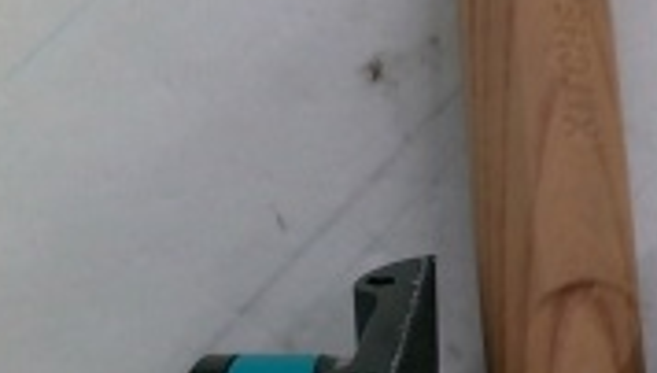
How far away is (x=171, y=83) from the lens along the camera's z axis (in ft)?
0.428

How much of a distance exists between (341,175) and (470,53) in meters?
0.026

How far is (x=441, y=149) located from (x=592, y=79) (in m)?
0.027

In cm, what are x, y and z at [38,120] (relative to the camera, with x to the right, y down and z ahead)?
(-4.1, -0.9, 13.1)

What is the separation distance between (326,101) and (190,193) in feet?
0.080

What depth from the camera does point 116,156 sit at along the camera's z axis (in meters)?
0.128

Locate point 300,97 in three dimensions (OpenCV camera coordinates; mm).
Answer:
(-4, -13, 127)

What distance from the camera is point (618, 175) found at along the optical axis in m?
0.099

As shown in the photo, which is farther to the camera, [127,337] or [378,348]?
[127,337]

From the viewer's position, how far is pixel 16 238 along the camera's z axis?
126mm

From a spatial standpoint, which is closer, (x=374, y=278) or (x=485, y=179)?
(x=374, y=278)

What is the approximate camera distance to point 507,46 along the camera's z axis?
4.45 inches

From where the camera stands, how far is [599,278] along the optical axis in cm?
10.0

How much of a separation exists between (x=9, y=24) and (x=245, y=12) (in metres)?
0.035

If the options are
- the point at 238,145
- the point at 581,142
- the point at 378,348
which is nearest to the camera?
the point at 378,348

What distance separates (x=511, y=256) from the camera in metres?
0.105

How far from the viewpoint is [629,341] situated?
9.0 centimetres
